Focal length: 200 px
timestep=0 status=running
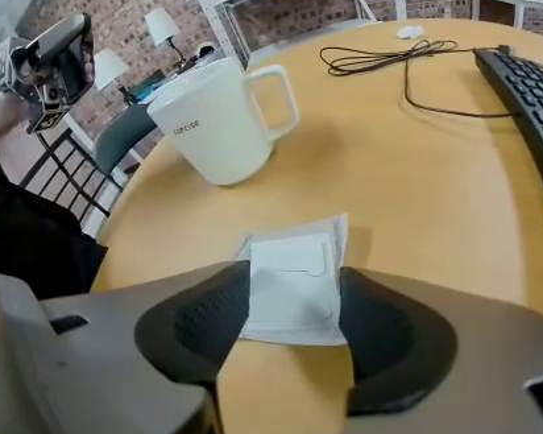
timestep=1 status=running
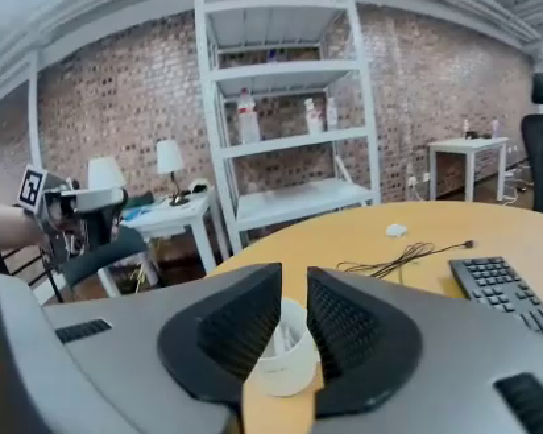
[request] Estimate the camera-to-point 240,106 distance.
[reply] 984 millimeters
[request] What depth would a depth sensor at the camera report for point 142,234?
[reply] 1077 millimeters
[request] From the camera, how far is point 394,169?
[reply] 1715 millimeters
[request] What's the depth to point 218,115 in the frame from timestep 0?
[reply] 136 millimeters
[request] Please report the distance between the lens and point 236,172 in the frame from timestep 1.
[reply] 1659 millimeters
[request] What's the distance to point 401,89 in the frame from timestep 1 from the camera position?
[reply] 1412 millimeters
